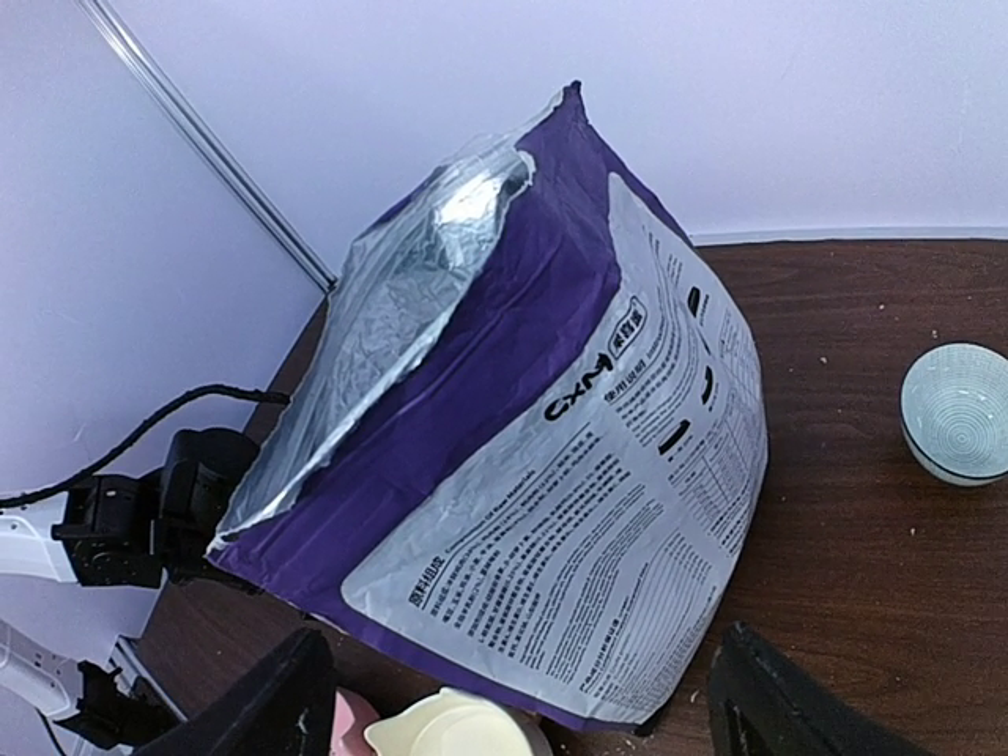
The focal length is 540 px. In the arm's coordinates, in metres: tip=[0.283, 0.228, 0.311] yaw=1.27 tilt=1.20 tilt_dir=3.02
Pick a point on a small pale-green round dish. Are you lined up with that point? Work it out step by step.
Small pale-green round dish: at (953, 400)
Spot straight below the gripper: (709, 728)
Error right in the picture: about 0.240 m
Error up in the picture: about 0.171 m
Picture right, in the arm's axes = (cos(yaw), sin(yaw)) = (cos(1.27), sin(1.27)) = (0.296, 0.955)
Picture up, in the arm's axes = (-sin(yaw), cos(yaw)) = (-0.955, 0.296)
Move = error right * picture right + error up * picture up = 0.240 * (0.296, 0.955) + 0.171 * (-0.955, 0.296) = (-0.092, 0.280) m
Goal = tip + move = (0.283, 0.228) + (-0.092, 0.280) = (0.191, 0.508) m
Distance to move = sqrt((-0.092)^2 + 0.280^2) = 0.295 m
Lined up (within 0.02 m)? 0.295 >= 0.02, so no
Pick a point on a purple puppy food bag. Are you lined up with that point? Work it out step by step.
Purple puppy food bag: at (506, 481)
Spot straight below the gripper: (709, 728)
Error right in the picture: about -0.024 m
Error up in the picture: about 0.072 m
Picture right, in the arm's axes = (cos(yaw), sin(yaw)) = (cos(1.27), sin(1.27)) = (0.296, 0.955)
Picture up, in the arm's axes = (-sin(yaw), cos(yaw)) = (-0.955, 0.296)
Move = error right * picture right + error up * picture up = -0.024 * (0.296, 0.955) + 0.072 * (-0.955, 0.296) = (-0.076, -0.002) m
Goal = tip + move = (0.283, 0.228) + (-0.076, -0.002) = (0.207, 0.226) m
Distance to move = sqrt((-0.076)^2 + (-0.002)^2) = 0.076 m
Lined up (within 0.02 m)? 0.076 >= 0.02, so no
